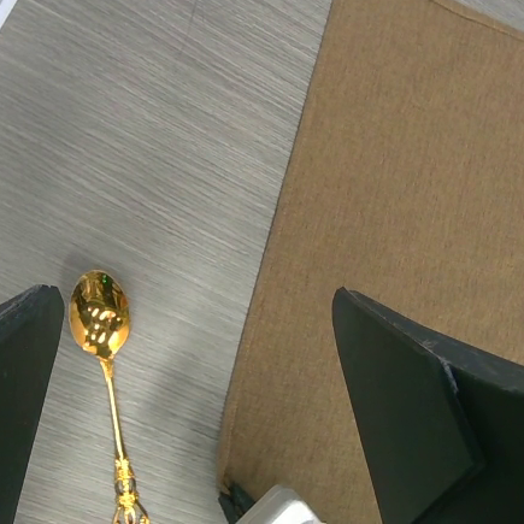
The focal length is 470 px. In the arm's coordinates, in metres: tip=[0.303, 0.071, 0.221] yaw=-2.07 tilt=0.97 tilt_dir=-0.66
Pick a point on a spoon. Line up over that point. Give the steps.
Spoon: at (100, 318)
Spot straight below the gripper: (138, 283)
Offset right in the picture ≈ -0.027 m
Offset up in the picture ≈ -0.022 m
Picture right, in the arm's axes = (cos(yaw), sin(yaw)) = (cos(-2.07), sin(-2.07)) = (-0.479, -0.878)
Picture up, in the arm's axes = (-sin(yaw), cos(yaw)) = (0.878, -0.479)
Move = offset right · picture right + offset up · picture up = -0.027 · (-0.479, -0.878) + (-0.022) · (0.878, -0.479) = (-0.006, 0.034) m
Target = tip + move = (0.303, 0.071) + (-0.006, 0.034) = (0.297, 0.105) m
Distance to move = √((-0.006)² + 0.034²) = 0.035 m
Lined up before the move (within 0.02 m)? 0.035 ≥ 0.02, so no
